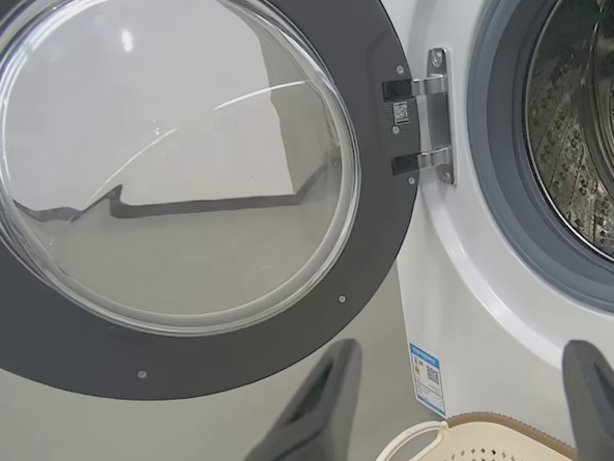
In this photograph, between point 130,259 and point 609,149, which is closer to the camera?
point 130,259

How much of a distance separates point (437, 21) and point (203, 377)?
415mm

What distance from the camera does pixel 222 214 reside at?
0.479m

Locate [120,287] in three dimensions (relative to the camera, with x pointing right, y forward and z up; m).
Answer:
(-0.149, 0.470, -0.049)

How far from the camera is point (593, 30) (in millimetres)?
608

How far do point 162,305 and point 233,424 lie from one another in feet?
1.310

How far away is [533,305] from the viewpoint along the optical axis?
1.632 ft

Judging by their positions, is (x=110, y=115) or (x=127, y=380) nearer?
(x=110, y=115)

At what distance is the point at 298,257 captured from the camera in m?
0.510

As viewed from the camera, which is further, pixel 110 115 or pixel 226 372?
pixel 226 372

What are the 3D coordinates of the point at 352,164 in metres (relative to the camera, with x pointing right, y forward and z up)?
(0.043, 0.493, 0.062)

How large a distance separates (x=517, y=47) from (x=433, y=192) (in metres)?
0.178

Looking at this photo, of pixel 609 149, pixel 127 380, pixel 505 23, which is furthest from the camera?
pixel 609 149

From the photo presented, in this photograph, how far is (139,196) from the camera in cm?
45.5

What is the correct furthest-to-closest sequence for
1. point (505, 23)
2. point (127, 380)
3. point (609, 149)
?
point (609, 149) → point (127, 380) → point (505, 23)

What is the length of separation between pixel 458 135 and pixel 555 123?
19.6cm

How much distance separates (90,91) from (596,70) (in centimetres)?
58.9

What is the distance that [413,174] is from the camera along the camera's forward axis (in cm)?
53.1

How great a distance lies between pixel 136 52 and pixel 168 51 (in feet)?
0.070

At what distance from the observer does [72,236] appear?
17.66 inches

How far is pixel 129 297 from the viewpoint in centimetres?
47.4

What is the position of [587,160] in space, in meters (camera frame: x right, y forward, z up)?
(0.363, 0.612, 0.097)

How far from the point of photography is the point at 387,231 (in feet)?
1.753
